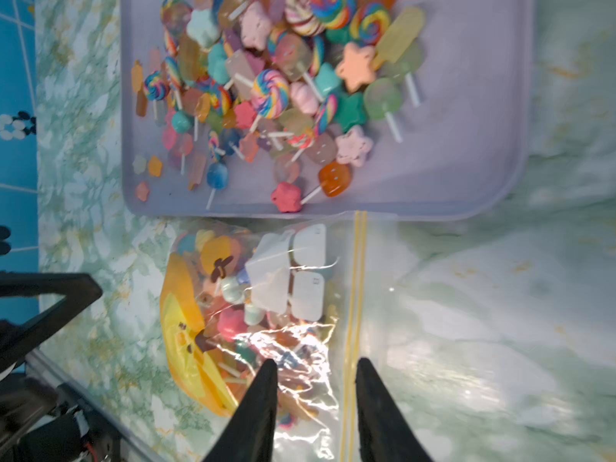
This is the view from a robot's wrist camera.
The distance between the camera and the point at column 563, row 436 comes out to 127 mm.
The point at column 376, row 151 is at a depth of 165 mm.
Of the two, the point at column 520, row 82 and the point at column 364, row 104, the farther is the point at column 364, row 104.
The point at column 492, row 169 and the point at column 160, row 100 are 313 mm apart.
The distance between the camera and the point at column 368, row 399 comes out to 75 mm.
